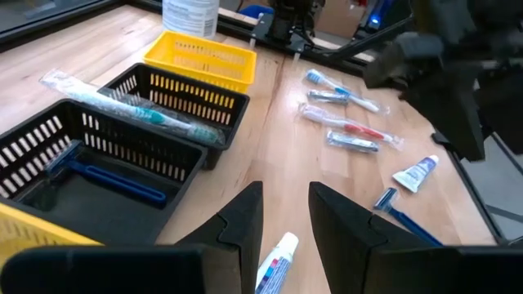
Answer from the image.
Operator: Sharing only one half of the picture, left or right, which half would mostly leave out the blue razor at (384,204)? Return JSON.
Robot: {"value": "left"}
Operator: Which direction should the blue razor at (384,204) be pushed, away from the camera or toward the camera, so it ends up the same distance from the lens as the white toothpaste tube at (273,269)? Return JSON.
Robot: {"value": "toward the camera"}
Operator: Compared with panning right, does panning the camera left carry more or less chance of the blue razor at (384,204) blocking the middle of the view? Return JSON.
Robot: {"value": "less"}
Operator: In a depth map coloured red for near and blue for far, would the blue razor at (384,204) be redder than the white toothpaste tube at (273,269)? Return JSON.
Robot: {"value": "no"}
